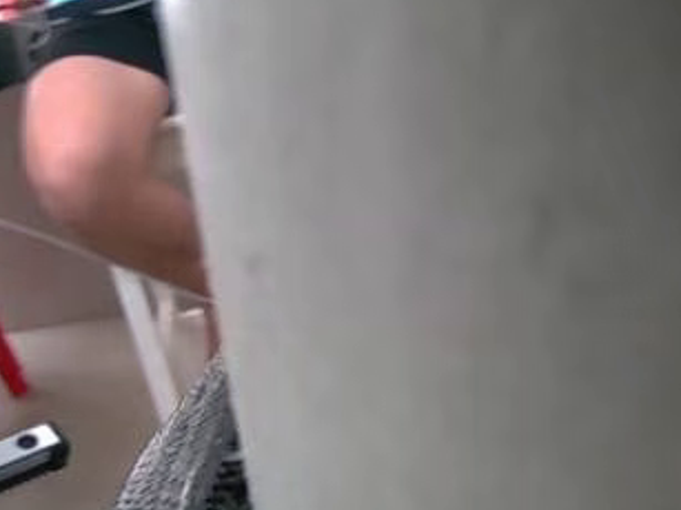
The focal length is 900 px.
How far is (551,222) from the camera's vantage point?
46 millimetres

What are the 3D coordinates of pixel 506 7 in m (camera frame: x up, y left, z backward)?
(0.012, -0.008, -0.042)

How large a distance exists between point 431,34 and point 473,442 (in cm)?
2.4

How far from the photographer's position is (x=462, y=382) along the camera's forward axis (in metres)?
0.052

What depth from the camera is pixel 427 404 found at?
0.054 meters

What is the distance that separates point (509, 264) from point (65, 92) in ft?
3.282

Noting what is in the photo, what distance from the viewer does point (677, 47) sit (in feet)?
0.133

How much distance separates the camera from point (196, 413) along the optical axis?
0.257 feet

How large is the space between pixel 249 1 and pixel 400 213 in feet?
0.047

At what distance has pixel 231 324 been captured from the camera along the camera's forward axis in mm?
64

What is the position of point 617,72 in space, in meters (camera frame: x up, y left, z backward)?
(0.009, -0.013, -0.042)

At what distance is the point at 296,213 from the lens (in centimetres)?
5.4

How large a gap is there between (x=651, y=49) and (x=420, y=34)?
11 mm

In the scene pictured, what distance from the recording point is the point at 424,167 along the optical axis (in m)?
0.048

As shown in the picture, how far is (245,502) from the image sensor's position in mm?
71

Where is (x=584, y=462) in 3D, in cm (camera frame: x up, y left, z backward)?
(-1.2, -1.4, -5.2)

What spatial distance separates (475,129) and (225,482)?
0.125 feet
